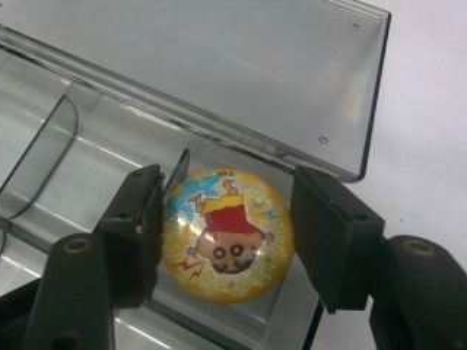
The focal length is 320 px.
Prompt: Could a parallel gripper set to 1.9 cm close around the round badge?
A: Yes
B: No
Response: B: No

